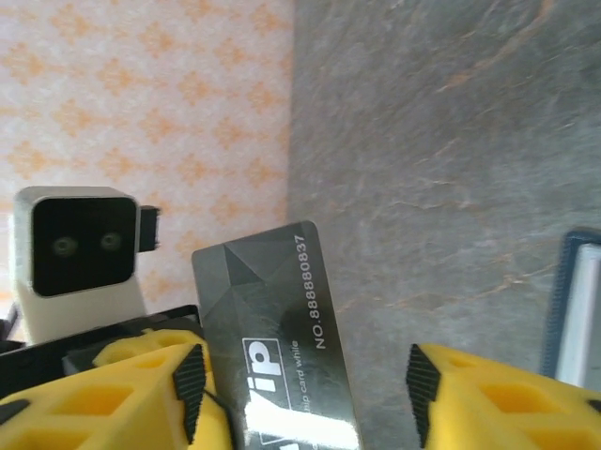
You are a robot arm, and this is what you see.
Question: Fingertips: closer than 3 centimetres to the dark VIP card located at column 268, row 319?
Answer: Yes

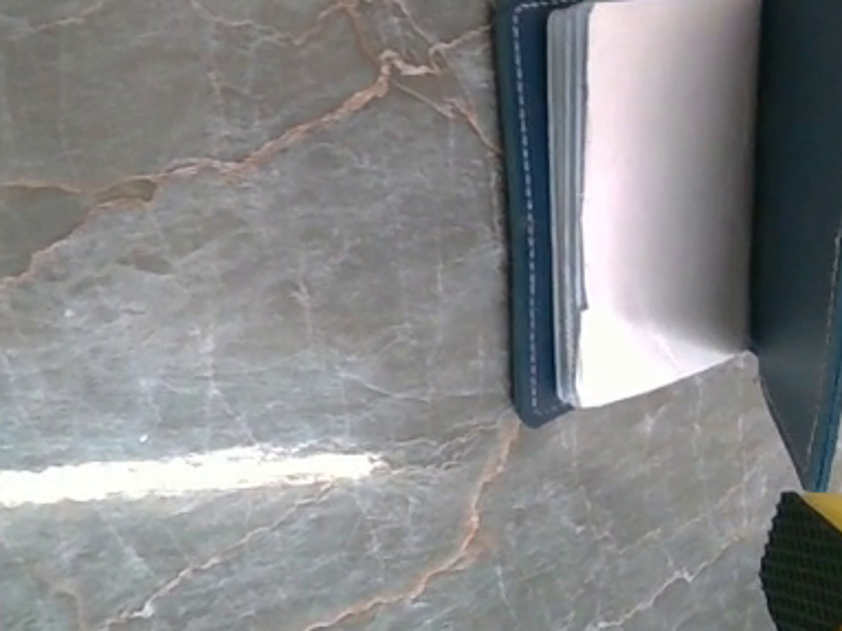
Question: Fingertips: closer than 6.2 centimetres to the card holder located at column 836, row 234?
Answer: No

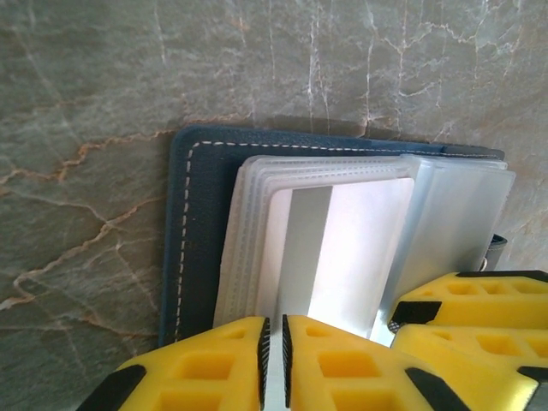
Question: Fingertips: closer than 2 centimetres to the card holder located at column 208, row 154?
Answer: No

